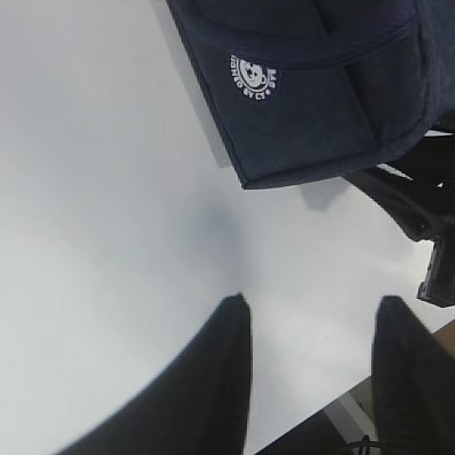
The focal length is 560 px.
Q1. Where along the depth axis is the white logo, counting from the camera? A rough figure will do.
A1. 32 cm

Q2. which direction should the robot hand go, and how much, to face the bag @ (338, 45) straight on
A rough figure will do.
A2. 1 cm right and 4 cm up

Q3. How far should the hand move laterally to line up with the white logo? A rough figure will do.
A3. 3 cm left

Q4. Suppose you drive the end effector forward by 39 cm. Would you still come up short of the bag? (Y/N)
A4. N

